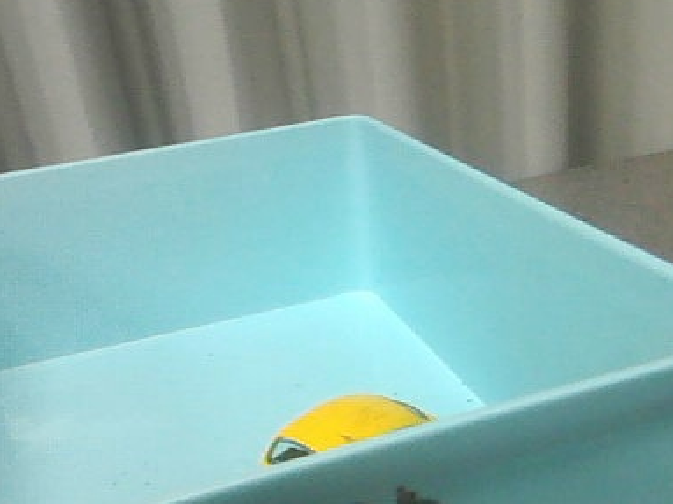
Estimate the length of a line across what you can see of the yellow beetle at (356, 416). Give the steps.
True size ≈ 4.8 cm
Opposite edges: (272, 440), (405, 403)
Size in pixels = √((405 - 272)² + (440 - 403)²) = 138 px
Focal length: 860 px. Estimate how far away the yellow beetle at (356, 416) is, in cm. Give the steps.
Depth = focal length · true size / size in pixels = 860 · 4.8 / 138 = 29.9 cm
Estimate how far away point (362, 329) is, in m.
0.455
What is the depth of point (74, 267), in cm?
43.3
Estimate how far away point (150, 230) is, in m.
0.437
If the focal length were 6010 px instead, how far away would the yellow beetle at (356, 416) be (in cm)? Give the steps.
Depth = focal length · true size / size in pixels = 6010 · 4.8 / 138 = 209.0 cm
